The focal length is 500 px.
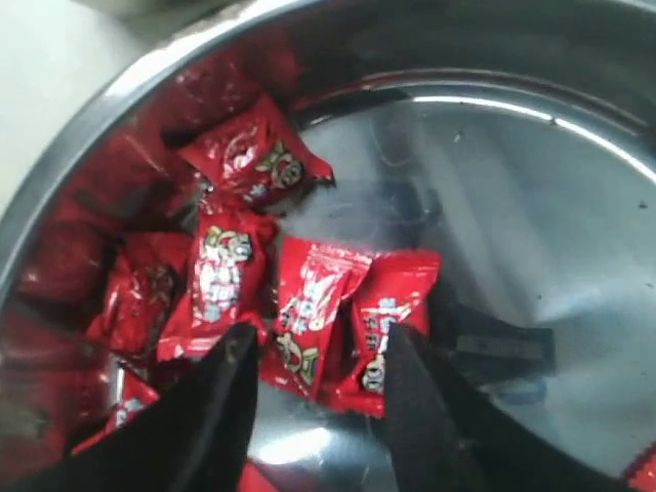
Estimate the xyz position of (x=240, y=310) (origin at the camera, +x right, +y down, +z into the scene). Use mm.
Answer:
(-23, 22, 132)

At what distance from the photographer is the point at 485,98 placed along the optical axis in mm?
139

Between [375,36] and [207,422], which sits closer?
[207,422]

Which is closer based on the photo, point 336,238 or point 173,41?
point 173,41

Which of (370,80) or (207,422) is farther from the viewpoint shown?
(370,80)

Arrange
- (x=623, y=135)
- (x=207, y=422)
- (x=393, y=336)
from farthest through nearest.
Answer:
(x=623, y=135) → (x=393, y=336) → (x=207, y=422)

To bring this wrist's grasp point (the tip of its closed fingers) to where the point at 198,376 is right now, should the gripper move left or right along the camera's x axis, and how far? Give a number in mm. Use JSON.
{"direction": "left", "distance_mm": 22}

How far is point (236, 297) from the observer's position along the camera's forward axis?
0.132m

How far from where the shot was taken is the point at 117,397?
14.4 cm

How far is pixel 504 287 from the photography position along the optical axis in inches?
5.53

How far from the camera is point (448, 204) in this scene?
0.142 metres

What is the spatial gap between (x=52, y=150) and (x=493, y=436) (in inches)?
4.34

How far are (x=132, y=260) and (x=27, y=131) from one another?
0.196ft

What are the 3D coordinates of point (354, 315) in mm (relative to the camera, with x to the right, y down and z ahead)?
(7, 23, 127)

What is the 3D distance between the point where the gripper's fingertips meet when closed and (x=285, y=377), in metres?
0.014

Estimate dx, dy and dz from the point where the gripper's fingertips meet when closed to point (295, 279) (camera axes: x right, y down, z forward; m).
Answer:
(-0.007, -0.018, 0.007)

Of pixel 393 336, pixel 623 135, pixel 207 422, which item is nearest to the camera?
pixel 207 422

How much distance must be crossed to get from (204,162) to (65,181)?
0.107 feet

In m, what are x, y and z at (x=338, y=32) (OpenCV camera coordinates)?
(0.003, -0.046, 0.122)

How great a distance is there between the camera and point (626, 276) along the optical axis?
0.136 metres

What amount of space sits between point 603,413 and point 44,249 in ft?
0.495

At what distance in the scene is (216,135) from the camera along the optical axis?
133mm

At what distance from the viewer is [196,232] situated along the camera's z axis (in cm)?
13.5

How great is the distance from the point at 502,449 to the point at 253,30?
9.7 cm

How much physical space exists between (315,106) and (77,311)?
8.8 cm

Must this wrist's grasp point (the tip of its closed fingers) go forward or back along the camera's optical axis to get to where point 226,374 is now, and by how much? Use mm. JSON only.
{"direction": "back", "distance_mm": 30}

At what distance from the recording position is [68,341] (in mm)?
142
